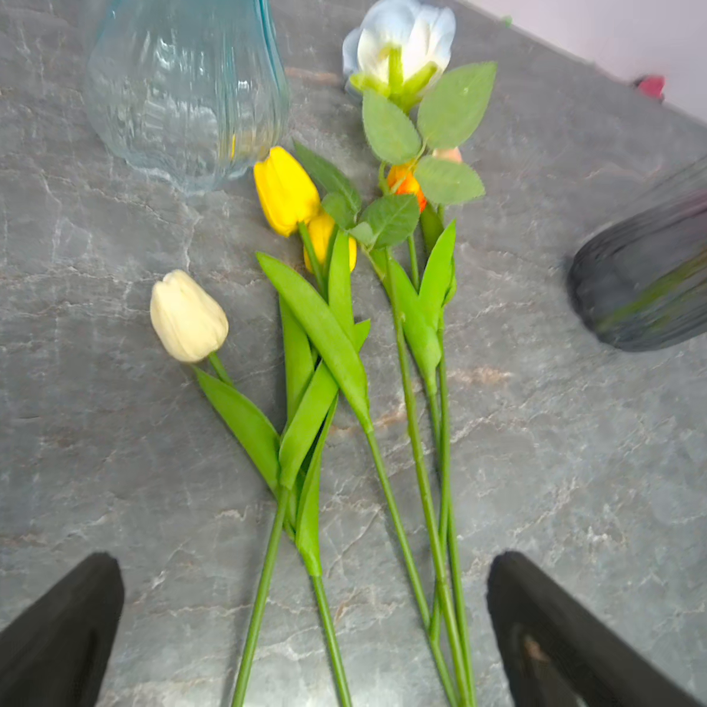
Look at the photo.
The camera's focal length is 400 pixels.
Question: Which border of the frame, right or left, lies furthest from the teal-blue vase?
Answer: right

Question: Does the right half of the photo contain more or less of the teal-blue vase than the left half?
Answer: less

